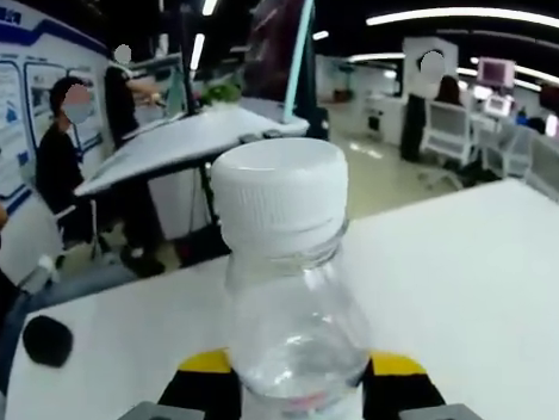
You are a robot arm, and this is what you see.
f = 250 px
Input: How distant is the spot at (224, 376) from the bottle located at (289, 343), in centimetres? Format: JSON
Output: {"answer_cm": 3.2}
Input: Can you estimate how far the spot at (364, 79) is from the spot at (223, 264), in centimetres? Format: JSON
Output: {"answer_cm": 487.3}
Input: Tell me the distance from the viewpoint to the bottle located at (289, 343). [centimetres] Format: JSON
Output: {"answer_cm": 6.5}
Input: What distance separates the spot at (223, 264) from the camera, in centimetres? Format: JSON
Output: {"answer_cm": 29.9}
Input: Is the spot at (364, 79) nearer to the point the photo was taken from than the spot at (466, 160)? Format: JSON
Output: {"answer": false}
